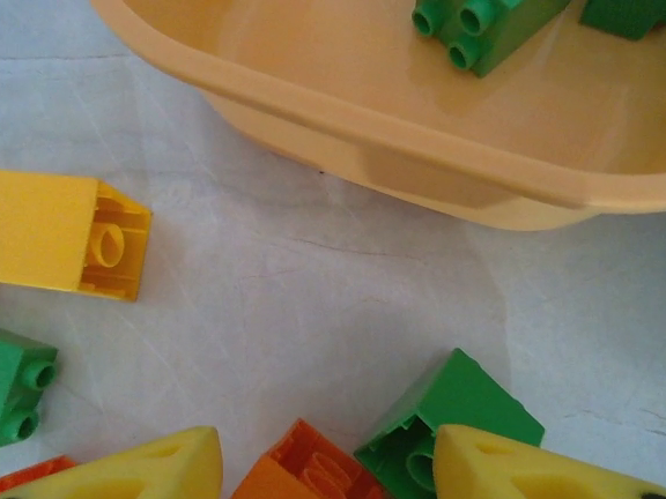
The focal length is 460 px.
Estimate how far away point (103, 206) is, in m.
0.131
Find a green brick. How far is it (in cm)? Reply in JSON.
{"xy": [5, 370], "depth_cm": 13.5}
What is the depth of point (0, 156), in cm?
16.4
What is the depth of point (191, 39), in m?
0.140
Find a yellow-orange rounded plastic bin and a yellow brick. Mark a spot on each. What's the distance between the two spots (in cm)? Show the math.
Yellow-orange rounded plastic bin: pixel (577, 132), depth: about 13.9 cm
Yellow brick: pixel (49, 231), depth: about 12.2 cm
Difference across the image: about 15.6 cm
Depth difference = 13.9 - 12.2 = 1.7 cm
Total distance = sqrt(difference across the image^2 + depth difference^2) = sqrt(15.6^2 + 1.7^2) = 15.7 cm
